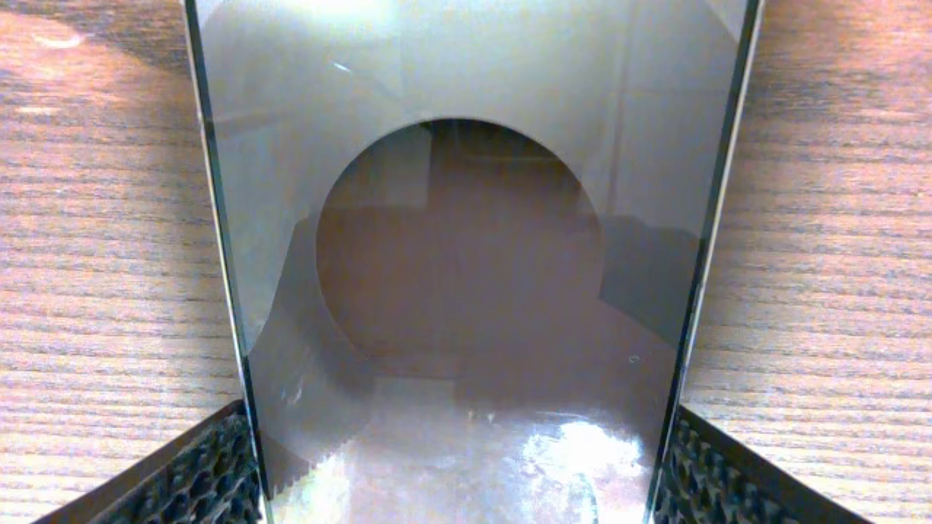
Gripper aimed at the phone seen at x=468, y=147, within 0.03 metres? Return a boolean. False
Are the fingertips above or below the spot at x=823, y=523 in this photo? Above
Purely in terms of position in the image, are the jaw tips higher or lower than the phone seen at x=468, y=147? Lower
